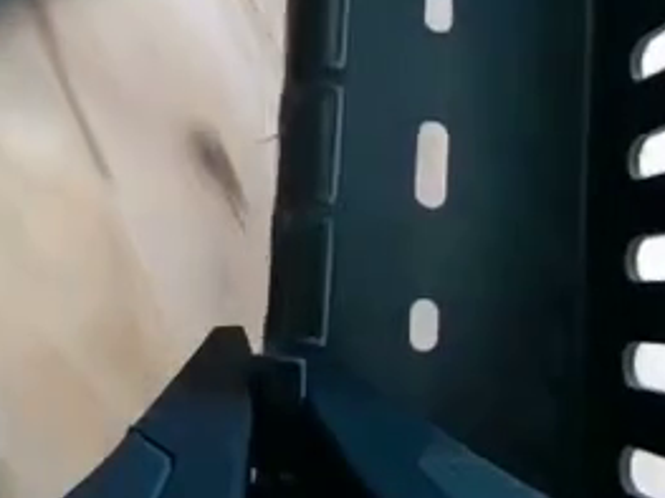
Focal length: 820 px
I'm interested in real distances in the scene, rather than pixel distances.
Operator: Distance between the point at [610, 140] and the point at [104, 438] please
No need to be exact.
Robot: My estimate is 11 centimetres.
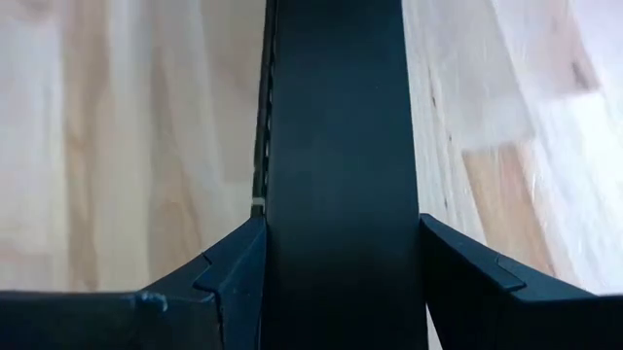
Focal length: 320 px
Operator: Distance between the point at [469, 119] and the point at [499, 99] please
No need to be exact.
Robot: My estimate is 2 centimetres.
